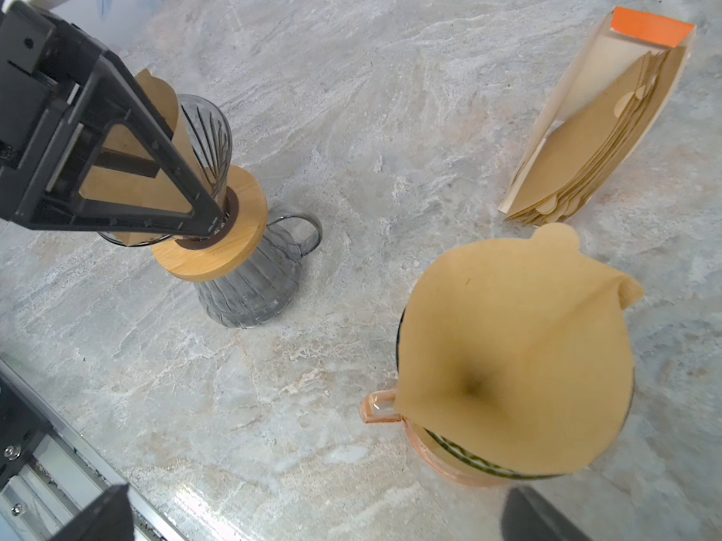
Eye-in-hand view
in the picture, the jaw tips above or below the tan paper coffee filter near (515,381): below
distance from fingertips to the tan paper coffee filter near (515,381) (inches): 5.9
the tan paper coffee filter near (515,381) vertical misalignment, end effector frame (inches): down by 1.9
